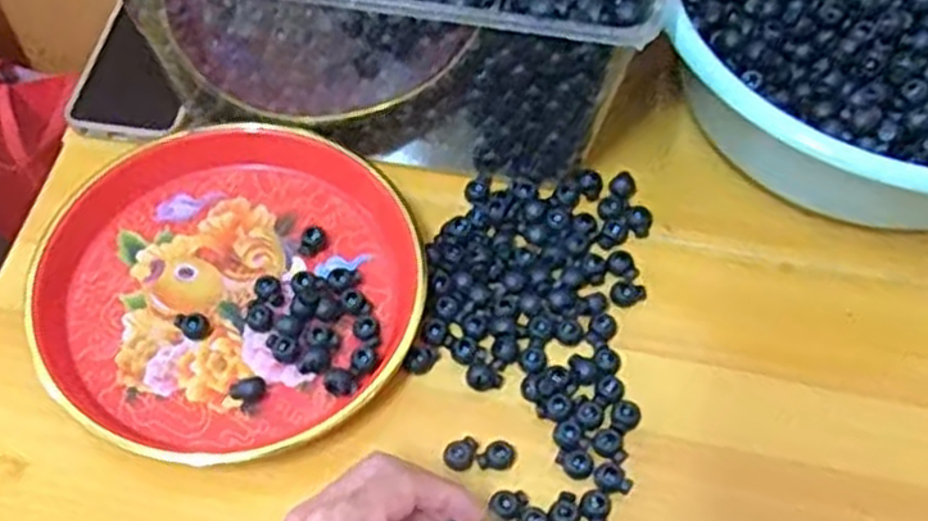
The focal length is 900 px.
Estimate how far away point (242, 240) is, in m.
0.509
